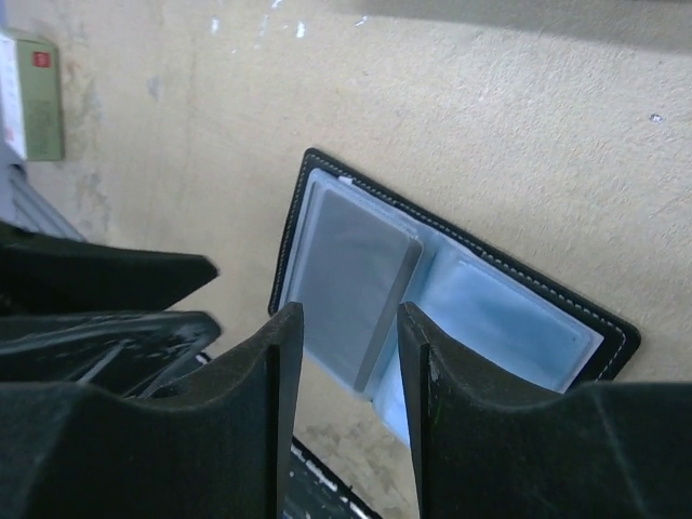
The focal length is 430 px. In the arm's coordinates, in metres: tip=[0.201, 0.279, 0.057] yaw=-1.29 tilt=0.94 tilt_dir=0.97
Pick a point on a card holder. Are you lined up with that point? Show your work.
Card holder: pixel (361, 251)
Spot straight below the gripper: (406, 289)
Offset right in the picture: about -0.023 m
Offset up in the picture: about 0.014 m
Picture right, in the arm's axes = (cos(yaw), sin(yaw)) = (cos(-1.29), sin(-1.29)) = (0.277, -0.961)
Picture up, in the arm's axes = (-sin(yaw), cos(yaw)) = (0.961, 0.277)
Move = offset right * picture right + offset up * picture up = -0.023 * (0.277, -0.961) + 0.014 * (0.961, 0.277) = (0.007, 0.026) m
Goal = tip + move = (0.201, 0.279) + (0.007, 0.026) = (0.208, 0.305) m
Length of the move = sqrt(0.007^2 + 0.026^2) = 0.027 m
Lined up (within 0.02 m)? 0.027 >= 0.02, so no
